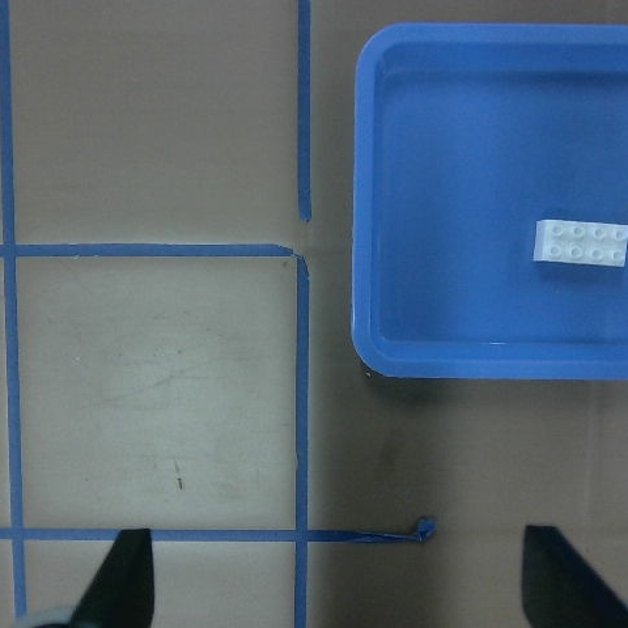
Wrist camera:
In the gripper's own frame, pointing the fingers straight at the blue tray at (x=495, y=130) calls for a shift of 14.8 cm to the right and 17.1 cm up.
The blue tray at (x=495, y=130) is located 41.0 cm from the end effector's fingertips.
